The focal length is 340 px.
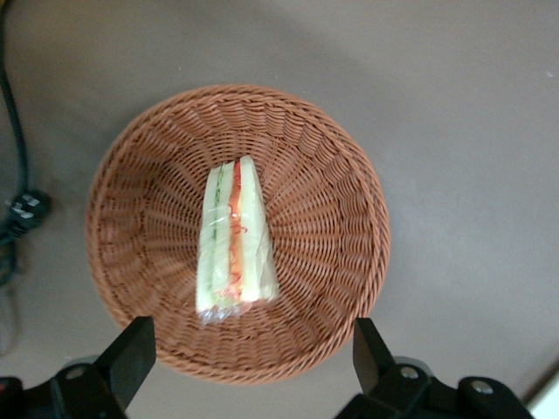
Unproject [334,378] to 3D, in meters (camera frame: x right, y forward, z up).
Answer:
(0.061, 0.392, -0.191)

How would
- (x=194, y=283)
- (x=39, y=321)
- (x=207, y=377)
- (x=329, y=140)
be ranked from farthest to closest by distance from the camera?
(x=39, y=321) > (x=194, y=283) > (x=207, y=377) > (x=329, y=140)

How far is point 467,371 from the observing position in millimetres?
386

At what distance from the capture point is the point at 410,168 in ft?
1.176

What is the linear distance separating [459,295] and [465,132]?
17.8cm

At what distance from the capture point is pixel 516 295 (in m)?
0.373

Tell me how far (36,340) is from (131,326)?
36.6 centimetres

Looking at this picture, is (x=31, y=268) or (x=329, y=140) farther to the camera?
(x=31, y=268)

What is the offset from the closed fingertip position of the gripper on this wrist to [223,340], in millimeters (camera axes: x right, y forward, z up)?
(-51, 200, -83)

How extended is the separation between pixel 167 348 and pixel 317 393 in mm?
182

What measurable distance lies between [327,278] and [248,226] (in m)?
0.128

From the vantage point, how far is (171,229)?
14.08 inches

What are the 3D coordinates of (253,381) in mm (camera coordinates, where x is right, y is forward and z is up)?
(-28, 336, -166)

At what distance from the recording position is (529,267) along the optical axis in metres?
0.368

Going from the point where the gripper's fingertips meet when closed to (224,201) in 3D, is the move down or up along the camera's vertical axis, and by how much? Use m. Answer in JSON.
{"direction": "up", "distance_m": 0.064}

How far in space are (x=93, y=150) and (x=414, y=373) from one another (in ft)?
1.241

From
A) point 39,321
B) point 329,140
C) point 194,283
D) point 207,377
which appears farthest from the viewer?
point 39,321

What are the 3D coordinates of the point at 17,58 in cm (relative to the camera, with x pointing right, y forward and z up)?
(-27.8, 35.6, 16.4)

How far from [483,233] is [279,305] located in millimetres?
234

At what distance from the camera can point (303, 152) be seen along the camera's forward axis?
0.346 m

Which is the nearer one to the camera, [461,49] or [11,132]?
[461,49]

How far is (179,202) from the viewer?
0.354 metres

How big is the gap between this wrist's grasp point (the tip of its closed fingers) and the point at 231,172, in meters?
0.182

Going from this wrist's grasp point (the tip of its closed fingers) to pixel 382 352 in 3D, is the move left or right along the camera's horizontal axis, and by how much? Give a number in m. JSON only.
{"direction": "right", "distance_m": 0.047}

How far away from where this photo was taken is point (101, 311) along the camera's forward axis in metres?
0.390

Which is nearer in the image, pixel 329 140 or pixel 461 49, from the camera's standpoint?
pixel 329 140

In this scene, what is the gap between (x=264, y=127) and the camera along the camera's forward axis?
0.337 m
